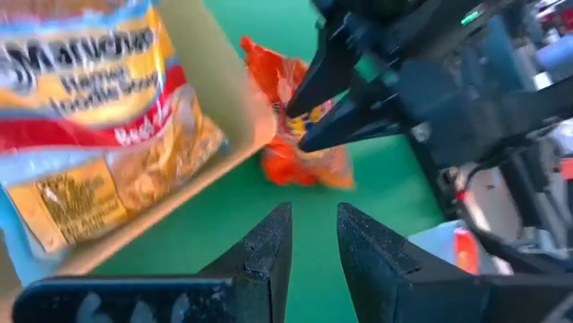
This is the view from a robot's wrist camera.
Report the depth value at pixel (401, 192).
408 millimeters
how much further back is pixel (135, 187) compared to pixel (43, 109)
29 millimeters
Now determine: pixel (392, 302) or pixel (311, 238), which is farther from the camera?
pixel (311, 238)
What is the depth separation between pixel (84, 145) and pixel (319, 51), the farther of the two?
83 millimeters
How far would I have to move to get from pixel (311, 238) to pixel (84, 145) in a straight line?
195 millimeters
